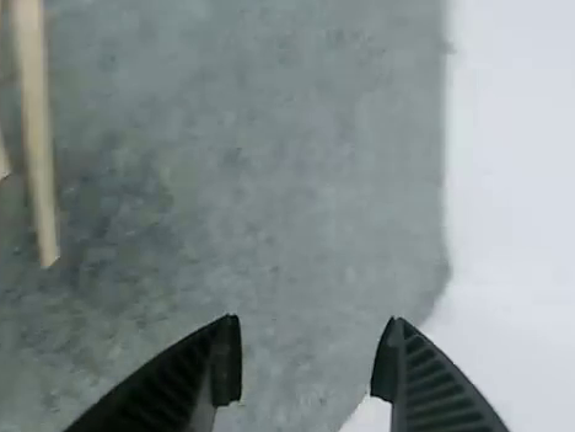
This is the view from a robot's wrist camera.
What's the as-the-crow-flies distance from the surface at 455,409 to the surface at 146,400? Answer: They're about 5.5 cm apart.
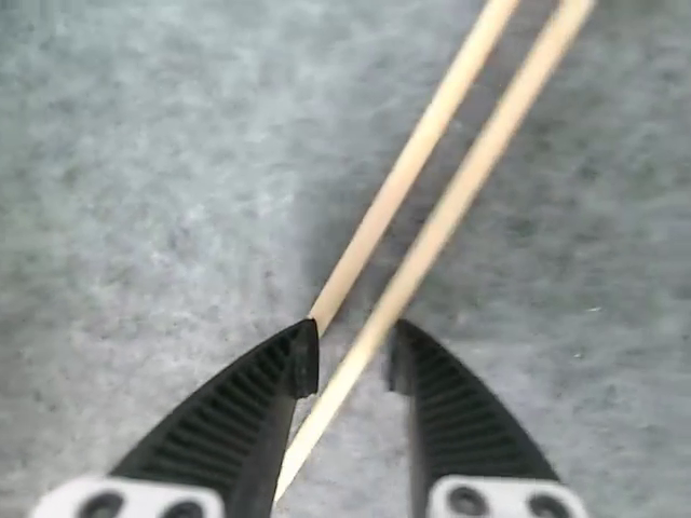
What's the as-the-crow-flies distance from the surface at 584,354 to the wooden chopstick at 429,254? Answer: They're about 4.8 cm apart.
